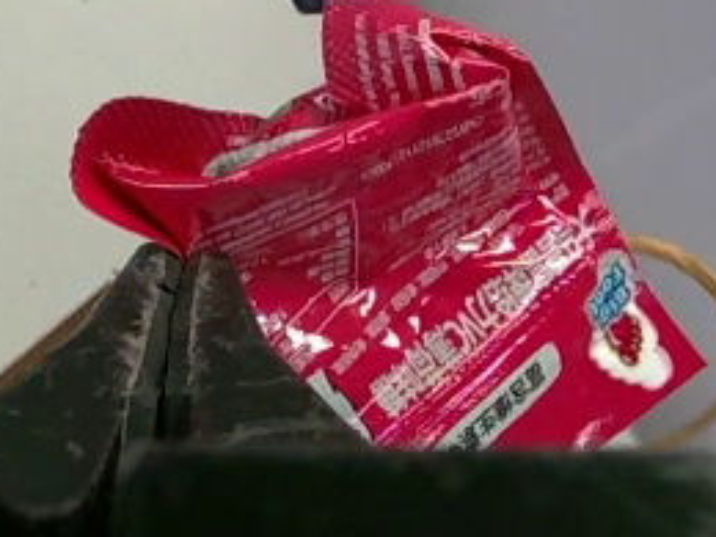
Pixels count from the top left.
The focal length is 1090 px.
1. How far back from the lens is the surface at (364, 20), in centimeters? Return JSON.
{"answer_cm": 16}
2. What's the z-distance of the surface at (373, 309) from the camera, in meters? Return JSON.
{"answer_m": 0.17}
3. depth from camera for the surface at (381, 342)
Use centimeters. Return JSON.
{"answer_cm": 17}
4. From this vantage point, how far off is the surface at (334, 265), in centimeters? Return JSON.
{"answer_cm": 16}
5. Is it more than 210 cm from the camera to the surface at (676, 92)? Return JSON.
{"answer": false}
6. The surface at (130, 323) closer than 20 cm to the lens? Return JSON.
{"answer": true}
